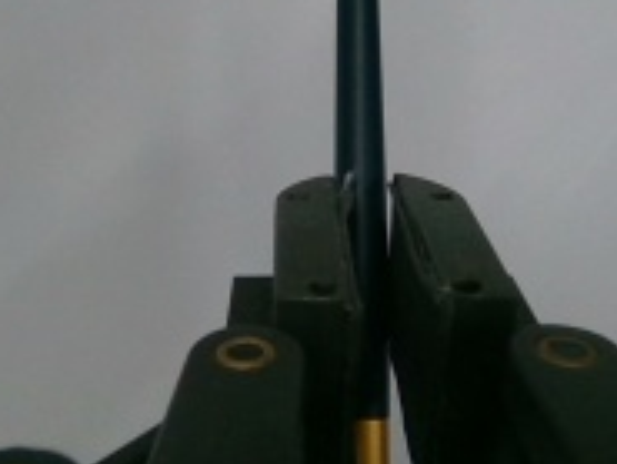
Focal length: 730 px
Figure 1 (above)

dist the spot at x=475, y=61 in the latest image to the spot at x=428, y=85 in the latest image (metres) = 0.013
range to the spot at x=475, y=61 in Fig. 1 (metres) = 0.168
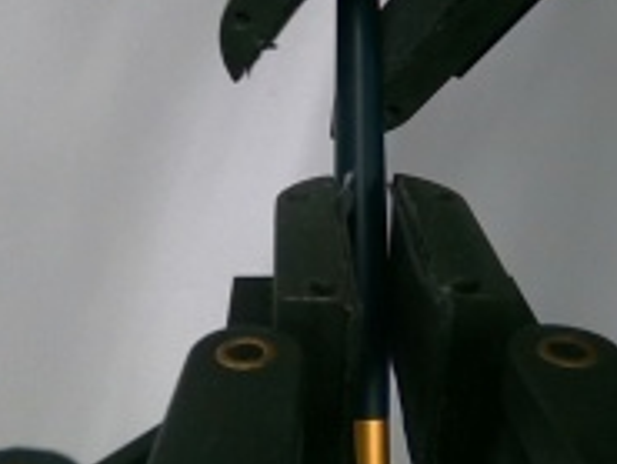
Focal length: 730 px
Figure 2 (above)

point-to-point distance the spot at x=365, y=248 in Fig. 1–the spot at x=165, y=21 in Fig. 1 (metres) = 0.101
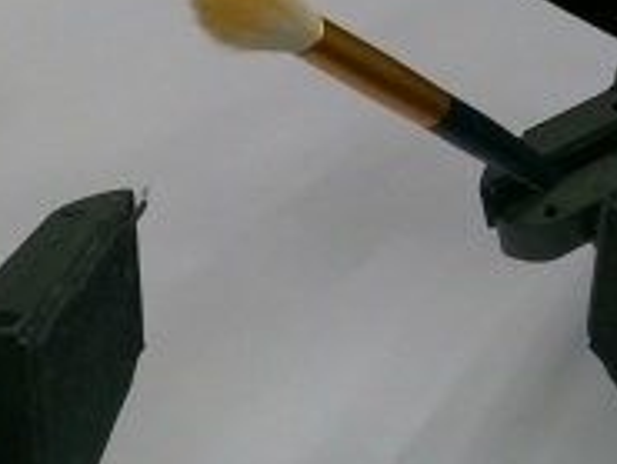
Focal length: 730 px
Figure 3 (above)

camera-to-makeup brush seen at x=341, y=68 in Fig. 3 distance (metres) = 0.107
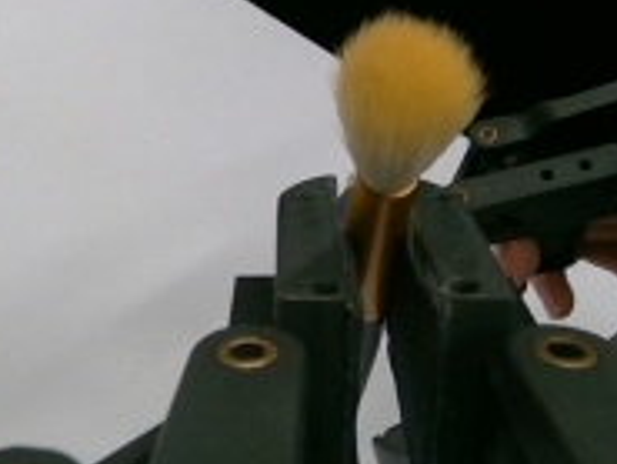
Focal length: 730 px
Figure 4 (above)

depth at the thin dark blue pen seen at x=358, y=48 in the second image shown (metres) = 0.105
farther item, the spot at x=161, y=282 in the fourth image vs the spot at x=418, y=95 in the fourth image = spot at x=161, y=282 in the fourth image
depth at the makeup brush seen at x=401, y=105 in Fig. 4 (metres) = 0.082
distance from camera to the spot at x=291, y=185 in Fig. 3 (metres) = 0.295
